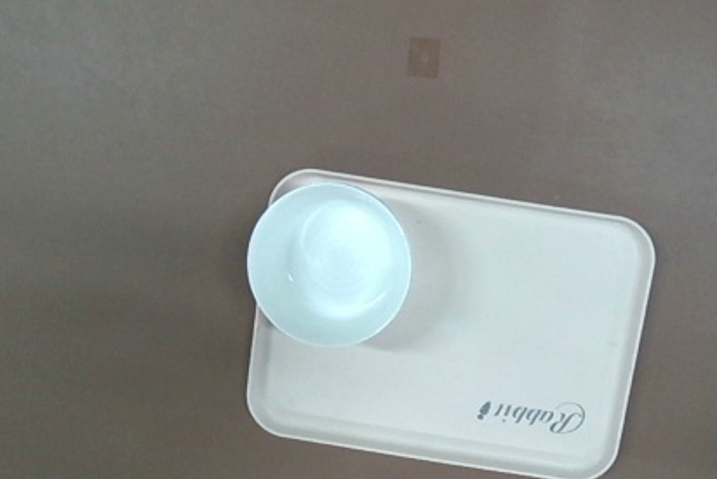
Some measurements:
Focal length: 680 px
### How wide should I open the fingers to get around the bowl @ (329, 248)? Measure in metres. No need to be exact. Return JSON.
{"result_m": 0.12}

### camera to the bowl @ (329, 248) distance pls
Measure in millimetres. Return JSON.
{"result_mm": 524}

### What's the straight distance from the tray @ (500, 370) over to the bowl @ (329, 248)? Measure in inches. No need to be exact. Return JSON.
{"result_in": 7}

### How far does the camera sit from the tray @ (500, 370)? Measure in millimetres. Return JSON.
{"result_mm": 548}

